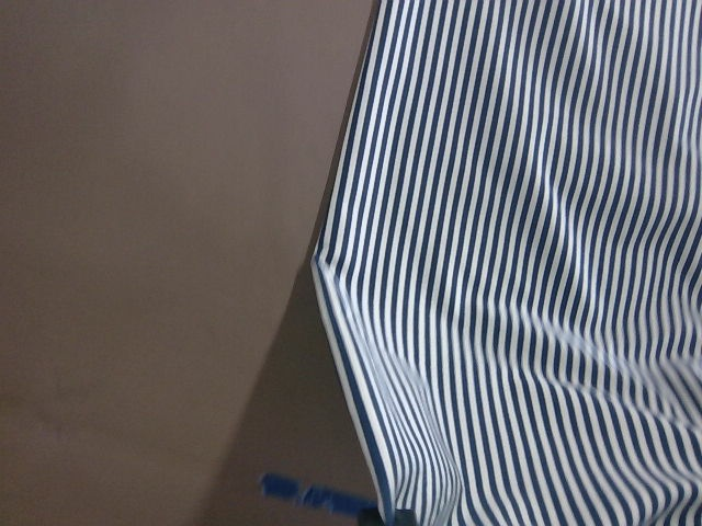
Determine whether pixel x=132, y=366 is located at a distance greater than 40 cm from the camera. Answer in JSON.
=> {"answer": false}
